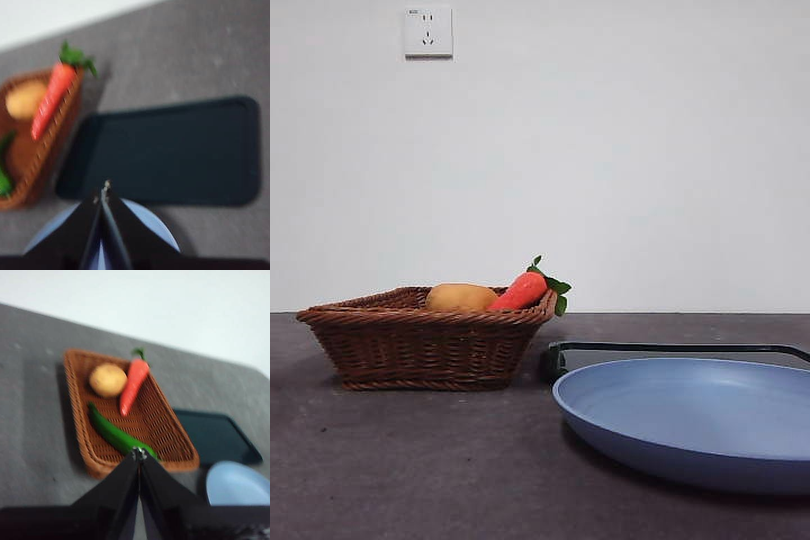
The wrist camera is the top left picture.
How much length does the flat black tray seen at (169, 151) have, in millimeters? 267 mm
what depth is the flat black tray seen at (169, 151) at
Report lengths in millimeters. 406 mm
